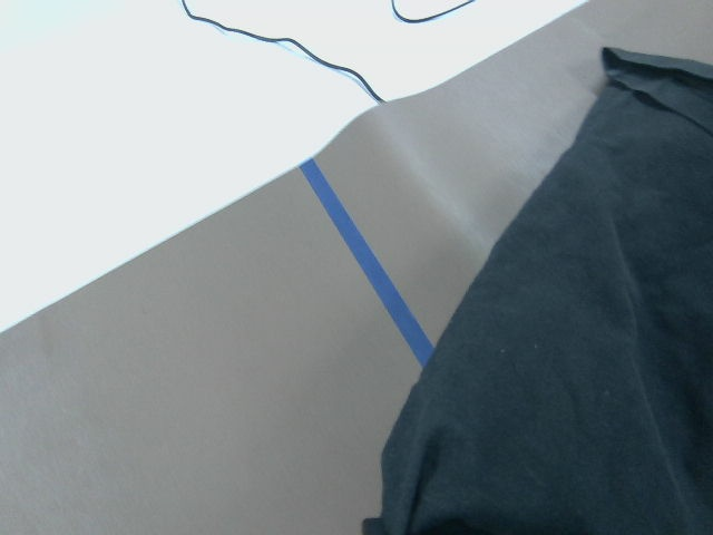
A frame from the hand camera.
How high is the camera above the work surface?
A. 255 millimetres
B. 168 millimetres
A
